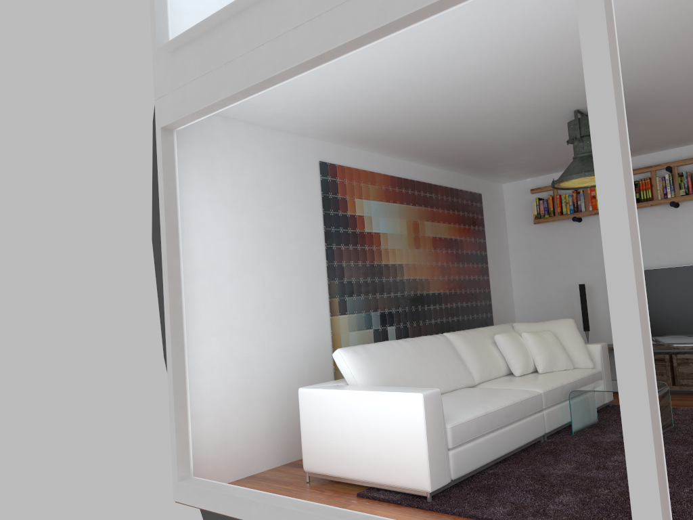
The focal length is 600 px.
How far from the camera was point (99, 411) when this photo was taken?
4.77 m

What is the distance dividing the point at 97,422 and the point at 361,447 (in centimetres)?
238

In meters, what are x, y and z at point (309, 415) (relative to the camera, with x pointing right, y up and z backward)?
(-0.23, -0.98, -3.80)

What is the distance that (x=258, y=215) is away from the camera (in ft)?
14.5

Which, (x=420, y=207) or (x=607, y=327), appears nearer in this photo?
(x=420, y=207)

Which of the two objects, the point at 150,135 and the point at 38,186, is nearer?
the point at 38,186

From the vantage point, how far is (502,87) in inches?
161

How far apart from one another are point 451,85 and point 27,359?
11.9 ft

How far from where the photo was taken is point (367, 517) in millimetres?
2626

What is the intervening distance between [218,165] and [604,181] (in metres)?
2.87

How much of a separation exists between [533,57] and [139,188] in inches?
142

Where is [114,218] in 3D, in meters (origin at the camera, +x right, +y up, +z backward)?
(-2.05, 0.37, -5.28)

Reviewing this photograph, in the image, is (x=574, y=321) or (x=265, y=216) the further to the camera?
(x=574, y=321)

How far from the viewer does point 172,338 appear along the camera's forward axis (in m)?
3.53

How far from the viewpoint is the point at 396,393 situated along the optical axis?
3372 millimetres

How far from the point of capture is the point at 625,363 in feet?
6.16

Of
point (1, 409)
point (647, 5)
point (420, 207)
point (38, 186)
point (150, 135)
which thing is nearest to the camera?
point (647, 5)

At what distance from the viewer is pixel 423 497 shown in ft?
10.8

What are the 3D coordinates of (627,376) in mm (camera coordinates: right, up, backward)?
(877, -364, -1873)

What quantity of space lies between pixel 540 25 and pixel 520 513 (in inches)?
98.9

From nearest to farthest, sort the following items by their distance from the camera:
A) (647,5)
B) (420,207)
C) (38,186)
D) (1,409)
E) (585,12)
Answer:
1. (585,12)
2. (647,5)
3. (1,409)
4. (38,186)
5. (420,207)

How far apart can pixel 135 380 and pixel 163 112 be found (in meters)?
2.46

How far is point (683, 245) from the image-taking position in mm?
6210
